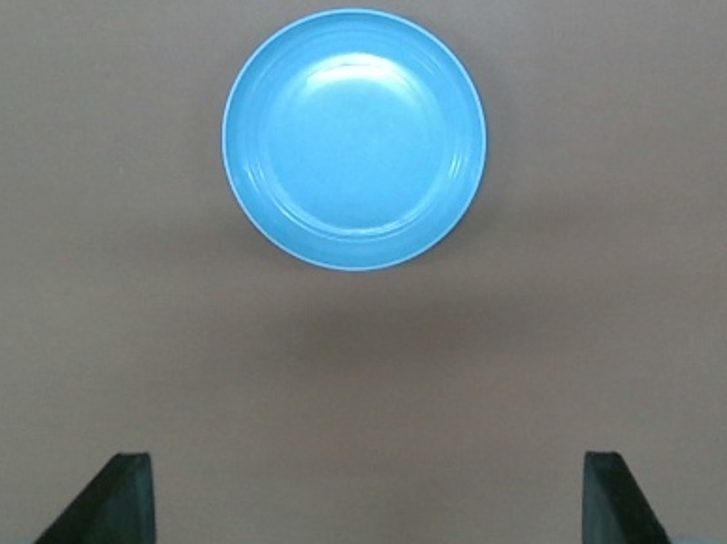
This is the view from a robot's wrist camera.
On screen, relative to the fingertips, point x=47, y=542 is lower.
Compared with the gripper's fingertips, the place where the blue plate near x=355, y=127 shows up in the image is higher.
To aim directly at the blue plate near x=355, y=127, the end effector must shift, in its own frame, up.
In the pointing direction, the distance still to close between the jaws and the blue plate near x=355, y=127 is 41 cm.
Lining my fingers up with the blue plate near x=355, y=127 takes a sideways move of 4 cm left.
